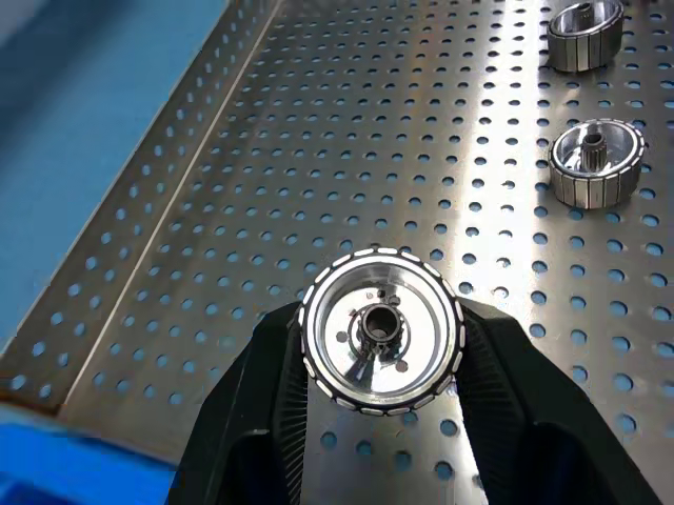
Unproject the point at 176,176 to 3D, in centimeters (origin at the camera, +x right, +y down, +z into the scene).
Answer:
(-11.0, -5.5, 28.1)

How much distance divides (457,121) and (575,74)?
77 millimetres

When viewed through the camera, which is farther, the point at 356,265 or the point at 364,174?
the point at 364,174

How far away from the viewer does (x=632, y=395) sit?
0.158 metres

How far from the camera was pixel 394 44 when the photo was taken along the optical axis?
0.994ft

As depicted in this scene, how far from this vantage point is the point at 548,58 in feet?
0.859

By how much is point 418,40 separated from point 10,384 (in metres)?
0.329

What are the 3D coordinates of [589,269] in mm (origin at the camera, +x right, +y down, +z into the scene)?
(113, 6, 186)

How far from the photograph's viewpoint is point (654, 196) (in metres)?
0.199

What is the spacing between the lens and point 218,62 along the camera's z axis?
1.025 ft

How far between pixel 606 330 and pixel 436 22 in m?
0.249

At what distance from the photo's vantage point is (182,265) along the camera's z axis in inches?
9.51

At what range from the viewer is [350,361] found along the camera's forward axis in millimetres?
92

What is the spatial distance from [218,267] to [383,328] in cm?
16.0

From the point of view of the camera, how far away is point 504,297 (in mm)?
192

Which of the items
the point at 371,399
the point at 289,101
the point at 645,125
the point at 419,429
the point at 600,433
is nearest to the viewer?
the point at 600,433

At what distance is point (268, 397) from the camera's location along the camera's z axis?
2.70 inches

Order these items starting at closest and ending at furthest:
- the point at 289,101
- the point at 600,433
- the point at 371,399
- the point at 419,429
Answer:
the point at 600,433 < the point at 371,399 < the point at 419,429 < the point at 289,101

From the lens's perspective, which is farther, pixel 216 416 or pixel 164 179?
pixel 164 179

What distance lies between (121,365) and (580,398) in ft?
0.727

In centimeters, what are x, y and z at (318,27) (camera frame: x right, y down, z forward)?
(-1.6, -18.9, 33.7)

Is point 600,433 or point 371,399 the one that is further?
point 371,399
